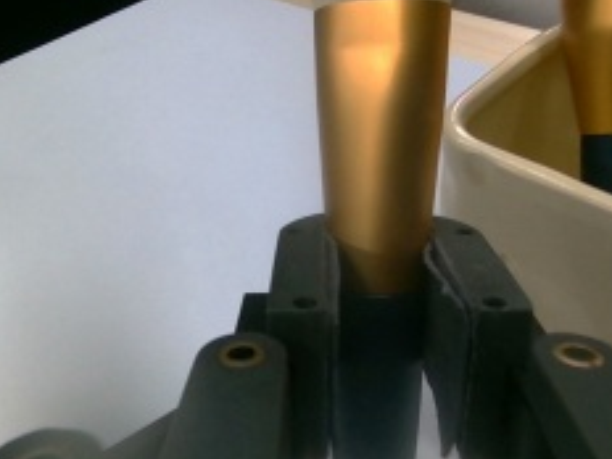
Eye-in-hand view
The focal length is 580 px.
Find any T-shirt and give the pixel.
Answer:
I'd need a view that shows the T-shirt, and this one doesn't.
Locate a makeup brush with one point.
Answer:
[381, 122]
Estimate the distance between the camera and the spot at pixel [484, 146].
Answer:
137 mm or so.
